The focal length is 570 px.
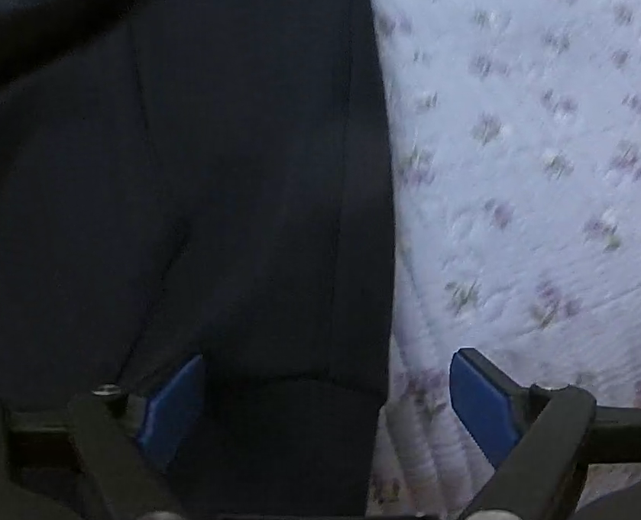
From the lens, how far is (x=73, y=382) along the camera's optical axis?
0.565ft

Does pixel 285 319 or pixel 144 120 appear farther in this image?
pixel 144 120

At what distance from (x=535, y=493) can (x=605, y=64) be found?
22.0 centimetres

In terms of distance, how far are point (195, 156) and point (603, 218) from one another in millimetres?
152

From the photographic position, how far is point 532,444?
7.5 cm

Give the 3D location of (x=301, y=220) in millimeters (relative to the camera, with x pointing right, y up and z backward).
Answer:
(-6, 12, -178)

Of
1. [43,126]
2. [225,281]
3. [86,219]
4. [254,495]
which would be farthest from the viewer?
[43,126]

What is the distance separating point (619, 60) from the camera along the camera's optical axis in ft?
0.72

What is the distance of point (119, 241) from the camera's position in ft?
0.65

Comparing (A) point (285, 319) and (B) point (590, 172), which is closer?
(A) point (285, 319)

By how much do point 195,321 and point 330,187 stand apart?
0.198 ft

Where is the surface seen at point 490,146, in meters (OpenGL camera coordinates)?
(0.066, 0.044, -0.212)

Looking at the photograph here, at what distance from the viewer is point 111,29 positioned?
279 millimetres

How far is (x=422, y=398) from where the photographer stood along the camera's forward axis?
163 mm

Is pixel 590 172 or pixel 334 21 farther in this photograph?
pixel 334 21

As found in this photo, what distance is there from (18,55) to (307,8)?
0.544 feet

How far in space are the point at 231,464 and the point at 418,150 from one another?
134 mm

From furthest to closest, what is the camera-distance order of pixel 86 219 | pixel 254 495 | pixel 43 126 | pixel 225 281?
pixel 43 126, pixel 86 219, pixel 225 281, pixel 254 495

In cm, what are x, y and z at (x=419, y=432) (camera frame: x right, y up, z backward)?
(2.9, -5.1, -16.1)

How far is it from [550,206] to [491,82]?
71mm

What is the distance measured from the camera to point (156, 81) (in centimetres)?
24.4

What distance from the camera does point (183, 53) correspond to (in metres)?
0.25

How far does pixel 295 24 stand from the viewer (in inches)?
9.53
